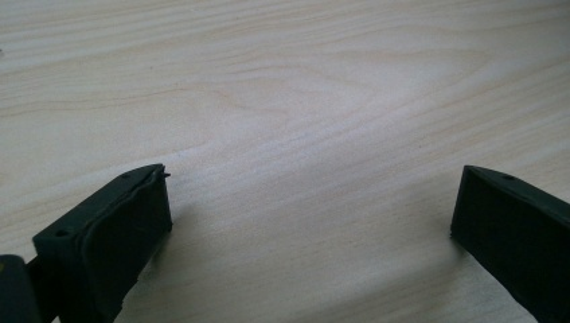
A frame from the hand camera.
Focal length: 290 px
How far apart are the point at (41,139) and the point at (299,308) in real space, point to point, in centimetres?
I'd say 11.6 cm.
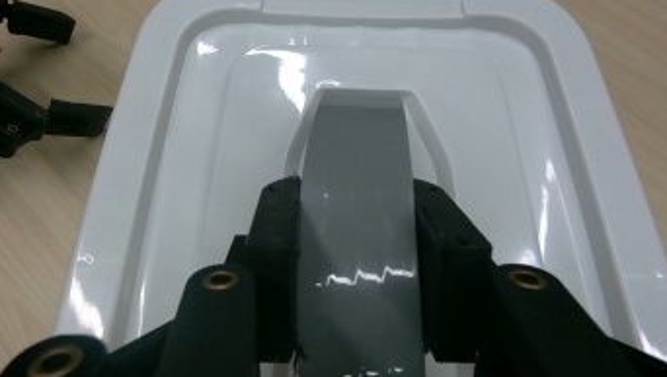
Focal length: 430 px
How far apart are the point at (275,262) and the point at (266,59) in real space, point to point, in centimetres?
I'd say 10.5 cm.
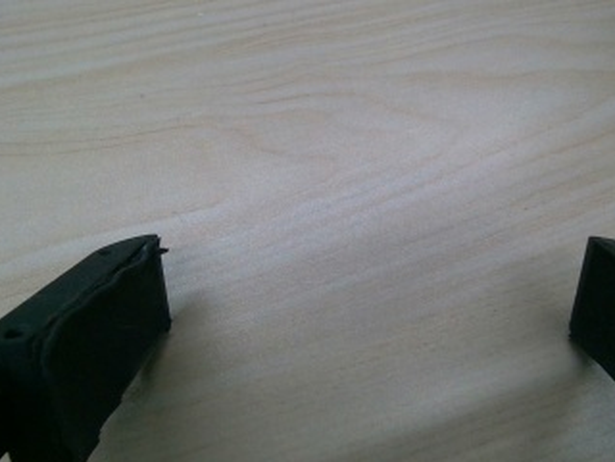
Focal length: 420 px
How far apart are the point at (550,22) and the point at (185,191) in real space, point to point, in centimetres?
I'd say 13.5 cm.
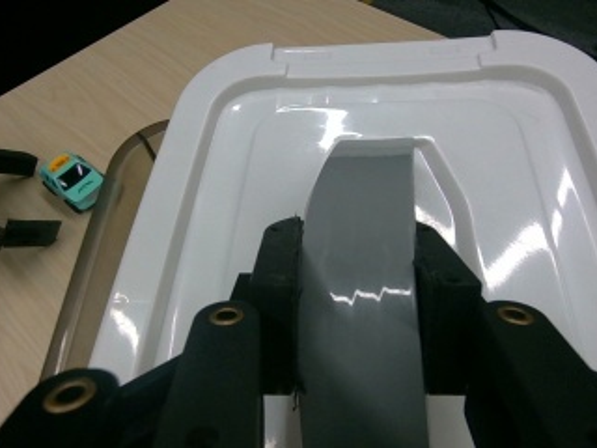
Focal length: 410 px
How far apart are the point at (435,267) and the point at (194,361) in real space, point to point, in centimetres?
I'd say 5.2 cm.
